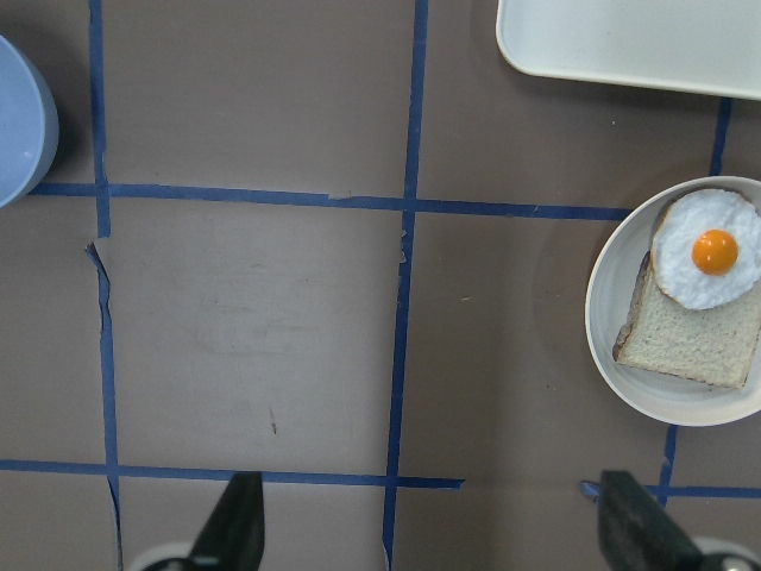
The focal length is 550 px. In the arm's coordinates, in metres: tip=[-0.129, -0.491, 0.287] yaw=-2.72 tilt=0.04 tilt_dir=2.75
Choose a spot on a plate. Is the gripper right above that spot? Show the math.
Plate: at (664, 397)
Going straight down, the gripper lands at: (392, 308)
Error right in the picture ~ 0.221 m
Error up in the picture ~ -0.076 m
Picture right, in the arm's axes = (cos(yaw), sin(yaw)) = (cos(-2.72), sin(-2.72)) = (-0.912, -0.409)
Picture up, in the arm's axes = (-sin(yaw), cos(yaw)) = (0.409, -0.912)
Move = error right * picture right + error up * picture up = 0.221 * (-0.912, -0.409) + (-0.076) * (0.409, -0.912) = (-0.233, -0.021) m
Target = tip + move = (-0.129, -0.491) + (-0.233, -0.021) = (-0.362, -0.512) m
Distance to move = sqrt((-0.233)**2 + (-0.021)**2) = 0.234 m
Lined up (within 0.02 m)? 0.234 >= 0.02, so no
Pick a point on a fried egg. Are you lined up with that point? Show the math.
Fried egg: at (706, 240)
Going straight down, the gripper lands at: (392, 308)
Error right in the picture ~ 0.234 m
Error up in the picture ~ 0.053 m
Picture right, in the arm's axes = (cos(yaw), sin(yaw)) = (cos(-2.72), sin(-2.72)) = (-0.912, -0.409)
Picture up, in the arm's axes = (-sin(yaw), cos(yaw)) = (0.409, -0.912)
Move = error right * picture right + error up * picture up = 0.234 * (-0.912, -0.409) + 0.053 * (0.409, -0.912) = (-0.192, -0.144) m
Target = tip + move = (-0.129, -0.491) + (-0.192, -0.144) = (-0.321, -0.635) m
Distance to move = sqrt((-0.192)**2 + (-0.144)**2) = 0.240 m
Lined up (within 0.02 m)? 0.240 >= 0.02, so no
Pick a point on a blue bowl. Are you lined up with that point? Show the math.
Blue bowl: at (27, 106)
Going straight down, the gripper lands at: (392, 308)
Error right in the picture ~ -0.268 m
Error up in the picture ~ 0.161 m
Picture right, in the arm's axes = (cos(yaw), sin(yaw)) = (cos(-2.72), sin(-2.72)) = (-0.912, -0.409)
Picture up, in the arm's axes = (-sin(yaw), cos(yaw)) = (0.409, -0.912)
Move = error right * picture right + error up * picture up = -0.268 * (-0.912, -0.409) + 0.161 * (0.409, -0.912) = (0.310, -0.037) m
Target = tip + move = (-0.129, -0.491) + (0.310, -0.037) = (0.181, -0.528) m
Distance to move = sqrt(0.310**2 + (-0.037)**2) = 0.312 m
Lined up (within 0.02 m)? 0.312 >= 0.02, so no
